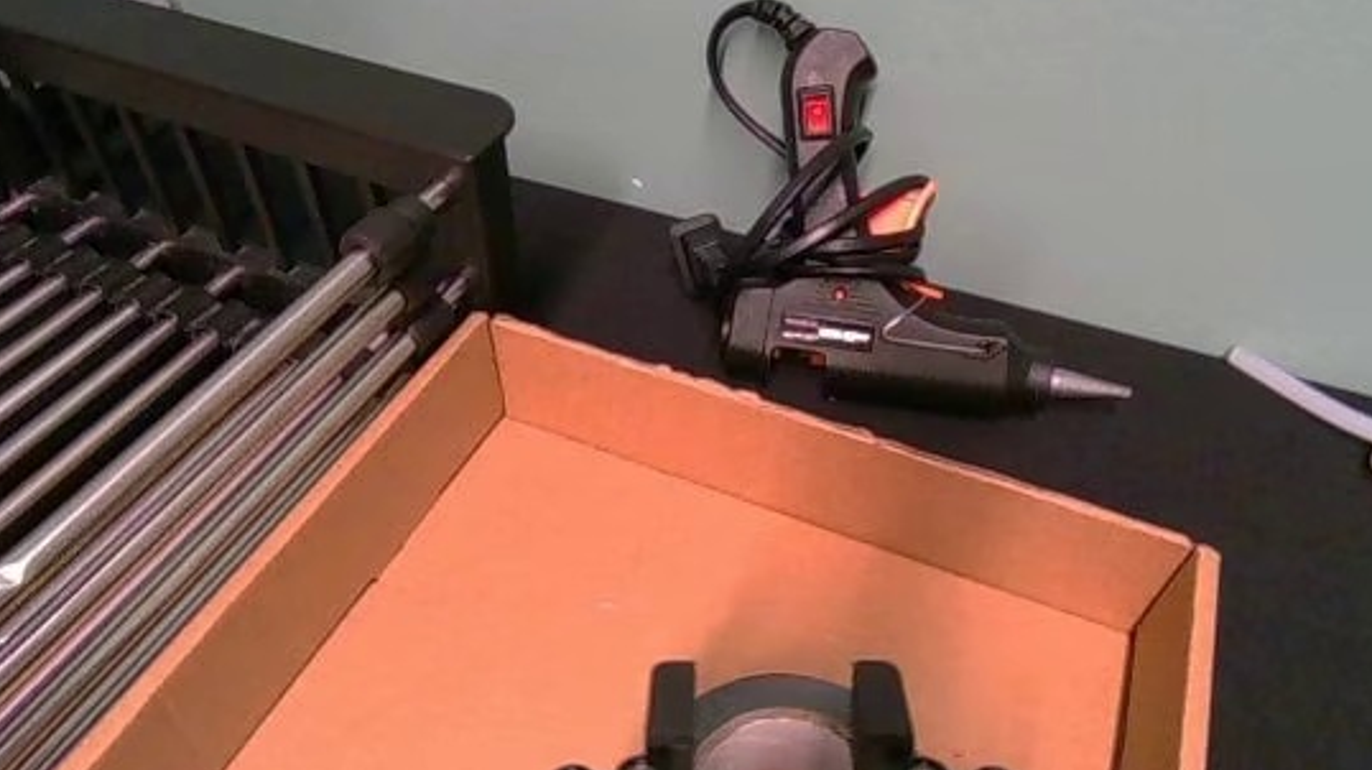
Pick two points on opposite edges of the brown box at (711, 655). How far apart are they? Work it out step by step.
Real size: about 21.6 cm
Edges: (164, 655), (1210, 655)
Size in the image = 1210 - 164 = 1046 px
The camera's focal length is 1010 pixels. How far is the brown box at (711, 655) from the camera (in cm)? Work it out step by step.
Distance from the camera = focal length * real size / size in the image = 1010 * 21.6 / 1046 = 20.9 cm
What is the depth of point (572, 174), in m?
0.393
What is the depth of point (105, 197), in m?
0.350
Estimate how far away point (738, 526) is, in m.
0.284
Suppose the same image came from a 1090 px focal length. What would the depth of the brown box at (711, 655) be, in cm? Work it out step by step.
Distance from the camera = focal length * real size / size in the image = 1090 * 21.6 / 1046 = 22.5 cm
